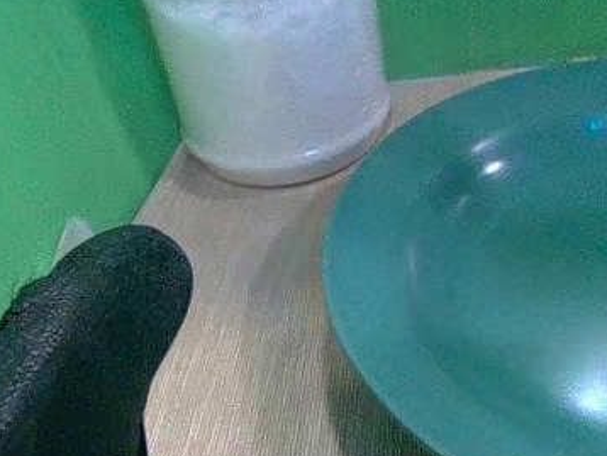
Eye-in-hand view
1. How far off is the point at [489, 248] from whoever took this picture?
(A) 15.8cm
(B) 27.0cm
B
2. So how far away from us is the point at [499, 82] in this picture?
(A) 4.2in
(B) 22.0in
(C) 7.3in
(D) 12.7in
D
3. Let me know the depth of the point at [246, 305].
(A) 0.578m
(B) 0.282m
B
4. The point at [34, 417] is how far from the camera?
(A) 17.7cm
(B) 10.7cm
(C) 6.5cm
C
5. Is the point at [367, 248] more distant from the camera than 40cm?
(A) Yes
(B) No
B
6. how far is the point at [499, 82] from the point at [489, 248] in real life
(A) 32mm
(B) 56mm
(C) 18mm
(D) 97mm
D
